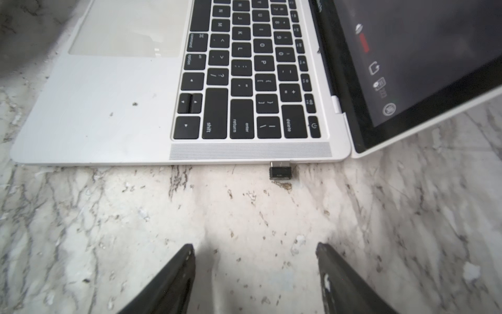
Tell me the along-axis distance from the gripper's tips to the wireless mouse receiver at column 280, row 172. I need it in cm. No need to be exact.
~3 centimeters.
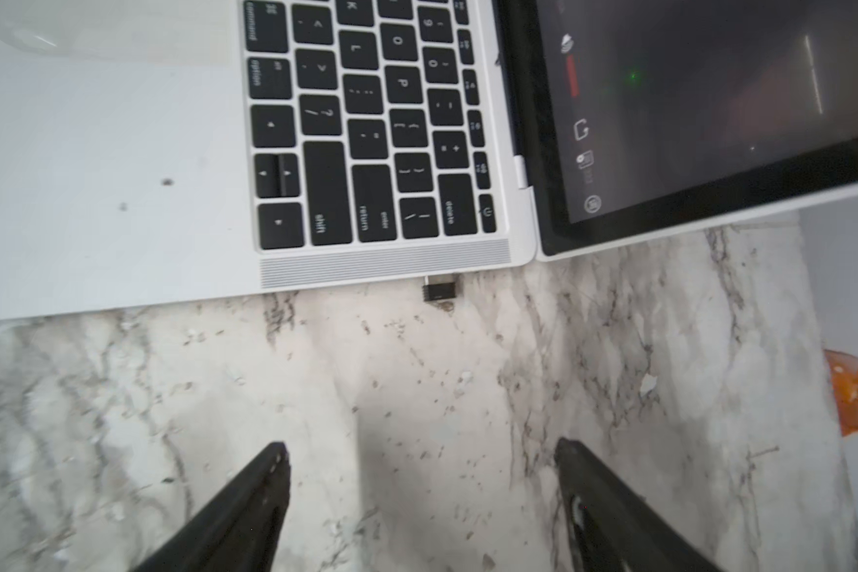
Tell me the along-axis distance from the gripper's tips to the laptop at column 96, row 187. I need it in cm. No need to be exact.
~5 centimeters.
